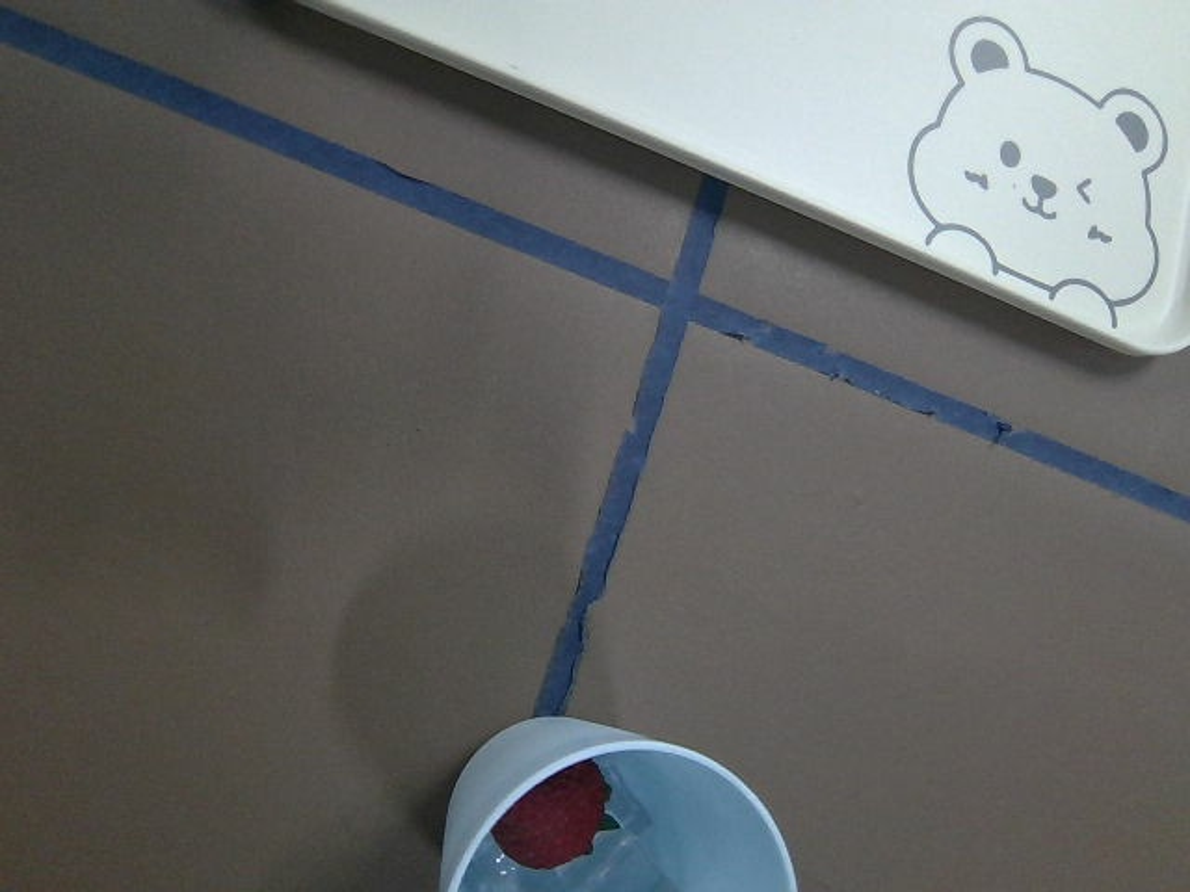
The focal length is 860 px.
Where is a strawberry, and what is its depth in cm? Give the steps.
Position in the image: (551, 826)
Endpoints: (504, 851), (608, 794)
Span in pixels = √((608 − 504)² + (851 − 794)²) = 119 px
Physical span ≈ 3.3 cm
Distance = focal length × physical span / span in pixels = 860 × 3.3 / 119 = 23.8 cm
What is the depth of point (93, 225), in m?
0.240
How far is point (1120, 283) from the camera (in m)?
0.325
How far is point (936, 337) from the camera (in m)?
0.304
